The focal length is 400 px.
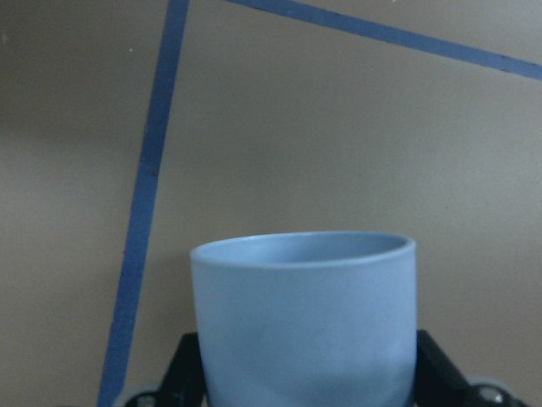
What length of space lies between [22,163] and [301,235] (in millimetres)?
128

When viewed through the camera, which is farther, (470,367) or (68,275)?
(470,367)

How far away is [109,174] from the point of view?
18.1 centimetres

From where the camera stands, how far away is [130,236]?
0.591 feet

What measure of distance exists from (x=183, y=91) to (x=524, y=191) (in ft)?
0.627

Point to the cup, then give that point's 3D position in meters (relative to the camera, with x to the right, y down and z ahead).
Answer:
(306,314), at (0.011, 0.033, 0.119)

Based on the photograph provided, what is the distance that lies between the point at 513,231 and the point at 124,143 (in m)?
0.207

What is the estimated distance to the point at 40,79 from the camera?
0.180 m

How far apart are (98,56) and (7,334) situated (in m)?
0.128

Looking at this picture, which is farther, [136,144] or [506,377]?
[506,377]

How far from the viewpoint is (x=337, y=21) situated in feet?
0.678

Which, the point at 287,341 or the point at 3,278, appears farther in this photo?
the point at 3,278

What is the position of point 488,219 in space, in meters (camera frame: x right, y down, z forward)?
(0.117, 0.009, 0.214)

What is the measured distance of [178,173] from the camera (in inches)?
7.29

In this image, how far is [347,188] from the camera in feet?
0.646

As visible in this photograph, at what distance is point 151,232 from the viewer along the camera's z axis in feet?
0.593

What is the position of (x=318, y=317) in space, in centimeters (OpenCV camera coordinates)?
(1.4, 3.4, 11.9)

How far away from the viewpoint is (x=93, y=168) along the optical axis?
180 mm
